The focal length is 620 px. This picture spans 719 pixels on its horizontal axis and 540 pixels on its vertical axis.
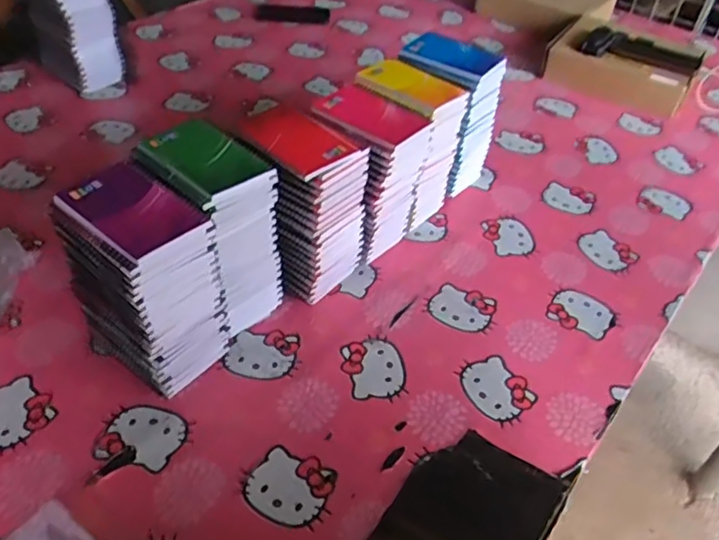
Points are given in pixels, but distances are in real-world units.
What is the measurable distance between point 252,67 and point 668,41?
3.704 feet

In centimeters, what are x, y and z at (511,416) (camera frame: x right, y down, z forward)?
(16.8, 16.3, 68.7)

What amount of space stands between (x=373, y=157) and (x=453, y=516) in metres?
0.39

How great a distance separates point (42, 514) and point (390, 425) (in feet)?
1.12

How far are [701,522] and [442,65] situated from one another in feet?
4.76

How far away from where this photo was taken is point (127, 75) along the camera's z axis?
3.839 feet

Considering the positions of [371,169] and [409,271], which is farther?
[409,271]

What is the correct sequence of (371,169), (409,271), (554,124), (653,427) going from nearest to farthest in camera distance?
(371,169) < (409,271) < (554,124) < (653,427)

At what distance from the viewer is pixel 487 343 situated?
2.506ft

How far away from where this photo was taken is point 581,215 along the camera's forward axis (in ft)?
3.30

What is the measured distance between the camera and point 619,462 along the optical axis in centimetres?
170.9

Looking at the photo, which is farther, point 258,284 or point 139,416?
point 258,284

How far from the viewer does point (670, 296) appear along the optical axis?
87.3 cm

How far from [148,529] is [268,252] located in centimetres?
31.0

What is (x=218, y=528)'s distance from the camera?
57.5 cm

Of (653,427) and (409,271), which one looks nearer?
(409,271)

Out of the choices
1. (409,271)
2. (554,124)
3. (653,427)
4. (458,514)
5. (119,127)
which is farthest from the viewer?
(653,427)

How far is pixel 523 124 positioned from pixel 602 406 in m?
0.67

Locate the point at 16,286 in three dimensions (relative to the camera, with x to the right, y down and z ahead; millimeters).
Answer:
(-415, 20, 750)

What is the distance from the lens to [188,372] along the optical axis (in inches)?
26.33

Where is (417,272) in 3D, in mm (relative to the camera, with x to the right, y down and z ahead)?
(79, 3, 840)

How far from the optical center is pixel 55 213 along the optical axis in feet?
1.90

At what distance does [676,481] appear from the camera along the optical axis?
5.587 feet
